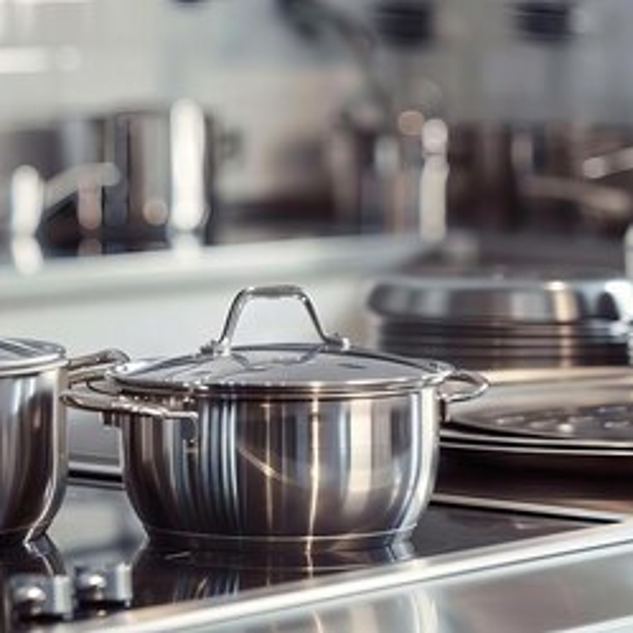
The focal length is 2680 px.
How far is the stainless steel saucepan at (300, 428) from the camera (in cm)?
145.3
